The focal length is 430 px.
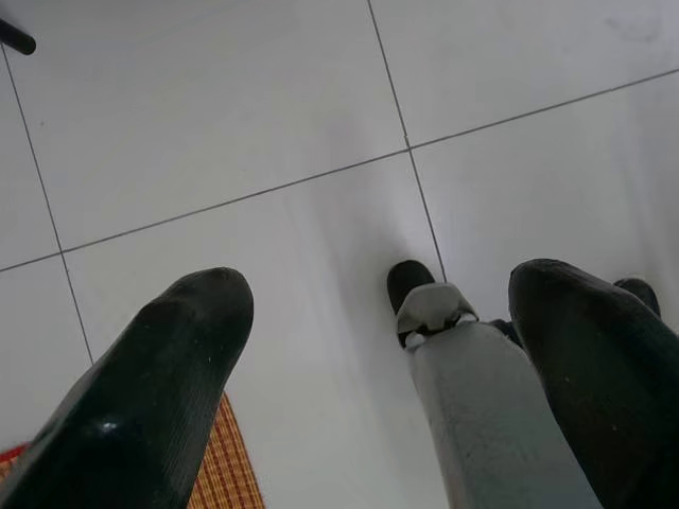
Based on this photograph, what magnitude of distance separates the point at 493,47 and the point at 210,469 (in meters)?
0.761

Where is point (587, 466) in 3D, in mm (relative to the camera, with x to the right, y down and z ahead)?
(43, 38, 76)

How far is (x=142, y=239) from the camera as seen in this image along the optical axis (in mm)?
646

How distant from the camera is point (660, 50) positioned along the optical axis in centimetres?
61.0

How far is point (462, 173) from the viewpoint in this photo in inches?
24.67

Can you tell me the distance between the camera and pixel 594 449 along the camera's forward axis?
0.239ft

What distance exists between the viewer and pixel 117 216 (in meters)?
0.652

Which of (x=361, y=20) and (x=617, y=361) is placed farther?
(x=361, y=20)

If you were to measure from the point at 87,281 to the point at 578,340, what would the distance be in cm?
72.4

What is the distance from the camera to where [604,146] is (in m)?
0.612

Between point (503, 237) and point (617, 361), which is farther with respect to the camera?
point (503, 237)

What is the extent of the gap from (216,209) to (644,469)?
0.636 m

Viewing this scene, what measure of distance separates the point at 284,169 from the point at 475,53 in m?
0.328

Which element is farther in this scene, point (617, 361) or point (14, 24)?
point (14, 24)

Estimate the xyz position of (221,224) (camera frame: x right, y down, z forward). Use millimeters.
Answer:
(-186, -45, 642)

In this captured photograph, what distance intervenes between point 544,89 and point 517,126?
6.7 centimetres

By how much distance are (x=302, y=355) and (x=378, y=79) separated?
1.395 ft

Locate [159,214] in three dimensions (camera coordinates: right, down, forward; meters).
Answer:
(-0.281, -0.060, 0.644)

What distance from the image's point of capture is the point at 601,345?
2.73 inches

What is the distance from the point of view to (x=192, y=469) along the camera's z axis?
0.072 meters

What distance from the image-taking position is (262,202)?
641 mm
